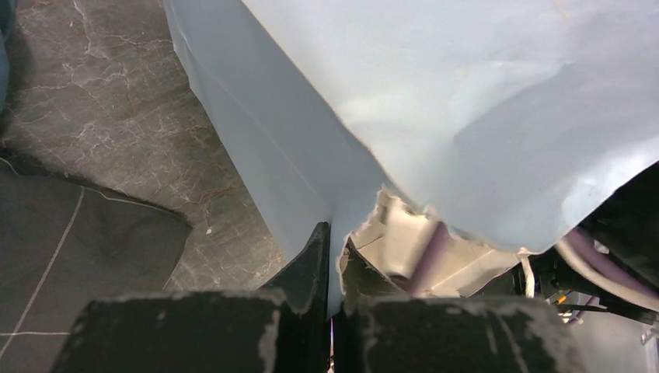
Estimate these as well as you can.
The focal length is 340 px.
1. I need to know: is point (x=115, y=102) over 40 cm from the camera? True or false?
False.
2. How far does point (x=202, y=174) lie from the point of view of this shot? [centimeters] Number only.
27.8
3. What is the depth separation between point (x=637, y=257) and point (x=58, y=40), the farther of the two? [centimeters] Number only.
8.2
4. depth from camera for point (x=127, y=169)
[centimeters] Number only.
25.3
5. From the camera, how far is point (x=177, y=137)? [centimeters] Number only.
26.8
